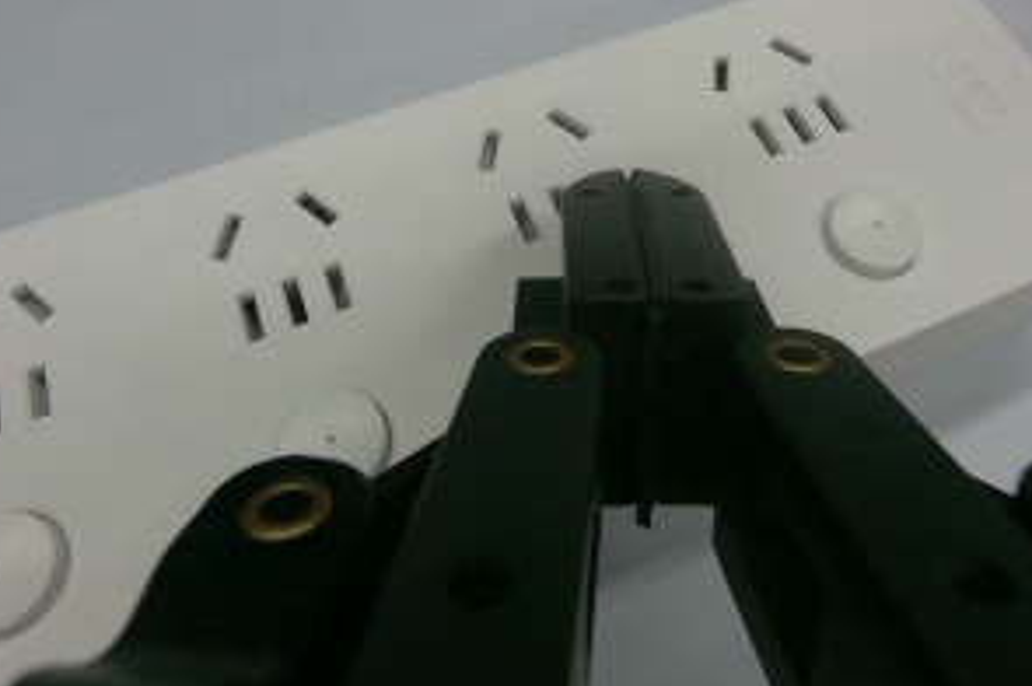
Width of the socket button at pixel <876, 232> please.

1.5 cm.

Distance of the socket button at pixel <876, 232> from the lens?
A: 11.8 cm
B: 6.8 cm

A

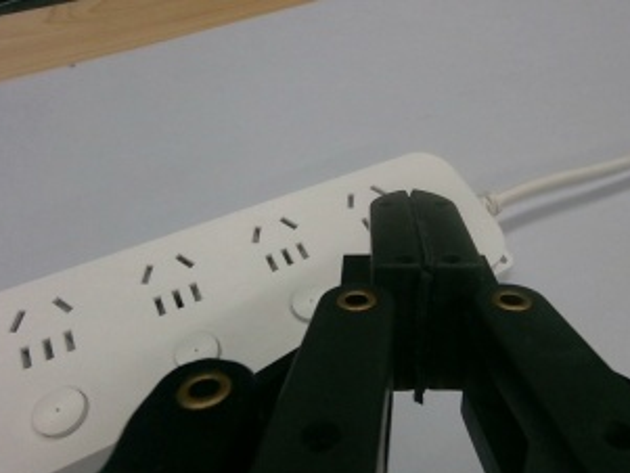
Distance of the socket button at pixel <61, 409> from the lens?
A: 4.7 cm
B: 6.8 cm
C: 9.6 cm
D: 13.7 cm

D

